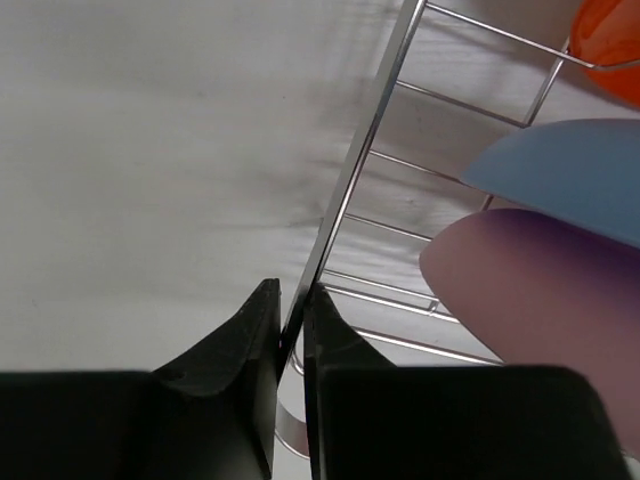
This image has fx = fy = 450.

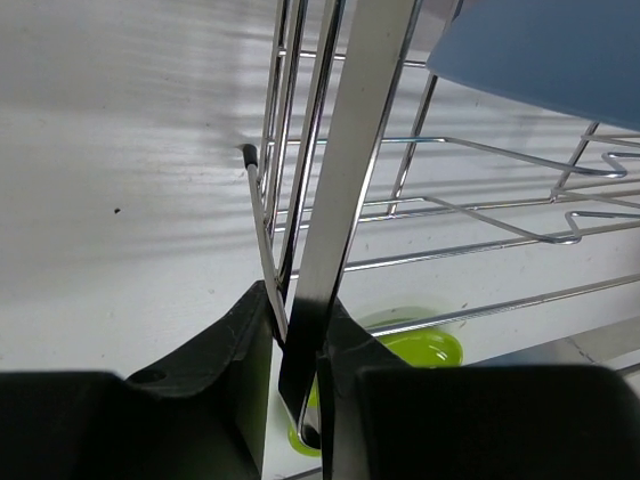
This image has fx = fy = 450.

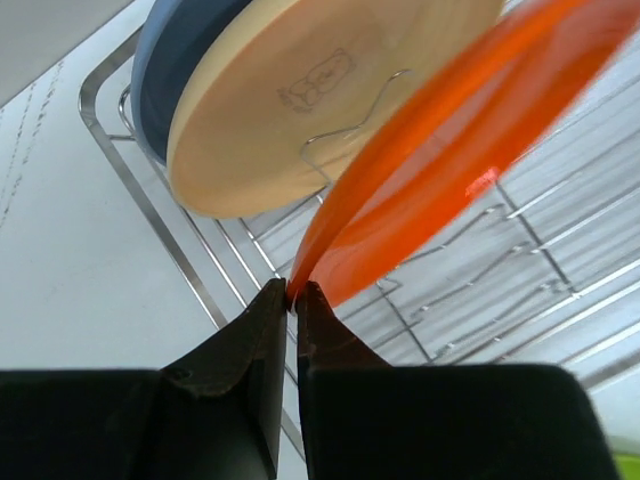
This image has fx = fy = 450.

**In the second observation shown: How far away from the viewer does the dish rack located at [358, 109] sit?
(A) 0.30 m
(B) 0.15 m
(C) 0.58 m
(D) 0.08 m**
(D)

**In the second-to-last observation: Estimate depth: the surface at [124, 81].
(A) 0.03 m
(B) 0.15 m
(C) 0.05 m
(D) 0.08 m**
(B)

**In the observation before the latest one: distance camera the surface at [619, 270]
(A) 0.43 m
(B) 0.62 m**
(A)

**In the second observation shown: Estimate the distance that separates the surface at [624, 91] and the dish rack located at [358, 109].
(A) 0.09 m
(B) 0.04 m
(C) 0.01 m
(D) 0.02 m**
(B)

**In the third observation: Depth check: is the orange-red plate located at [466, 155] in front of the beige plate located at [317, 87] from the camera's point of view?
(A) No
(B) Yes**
(B)

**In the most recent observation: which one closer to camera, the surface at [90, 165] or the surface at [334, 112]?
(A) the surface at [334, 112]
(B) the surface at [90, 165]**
(A)

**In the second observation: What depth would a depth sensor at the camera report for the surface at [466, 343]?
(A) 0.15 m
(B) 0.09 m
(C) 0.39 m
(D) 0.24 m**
(C)

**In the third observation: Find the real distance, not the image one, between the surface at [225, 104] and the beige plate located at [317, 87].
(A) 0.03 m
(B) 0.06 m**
(B)

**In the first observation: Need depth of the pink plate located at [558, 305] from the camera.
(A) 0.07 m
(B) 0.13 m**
(B)

